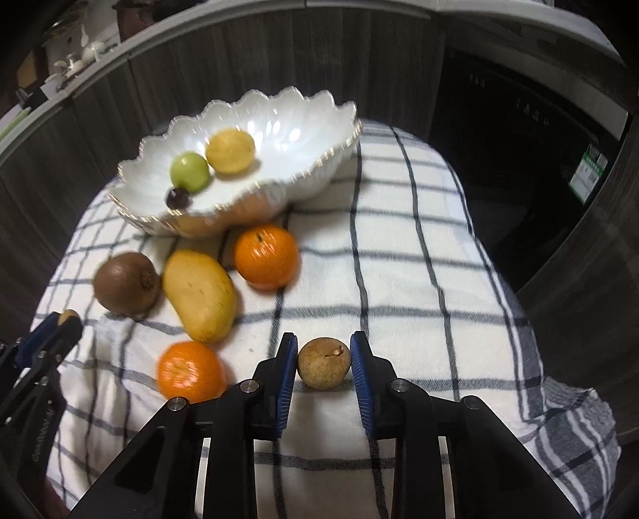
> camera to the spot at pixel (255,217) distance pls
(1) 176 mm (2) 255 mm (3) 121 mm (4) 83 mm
1
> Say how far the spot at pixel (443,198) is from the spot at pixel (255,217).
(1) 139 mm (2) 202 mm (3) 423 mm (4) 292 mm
2
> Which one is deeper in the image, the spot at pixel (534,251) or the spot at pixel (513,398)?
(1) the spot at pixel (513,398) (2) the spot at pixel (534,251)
2
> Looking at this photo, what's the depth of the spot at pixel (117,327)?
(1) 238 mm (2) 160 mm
2
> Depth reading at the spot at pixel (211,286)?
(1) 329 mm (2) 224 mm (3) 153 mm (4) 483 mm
3
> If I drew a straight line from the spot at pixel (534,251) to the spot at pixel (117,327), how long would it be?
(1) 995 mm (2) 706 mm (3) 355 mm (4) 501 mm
2
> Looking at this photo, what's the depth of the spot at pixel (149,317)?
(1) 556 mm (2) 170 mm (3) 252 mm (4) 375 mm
2
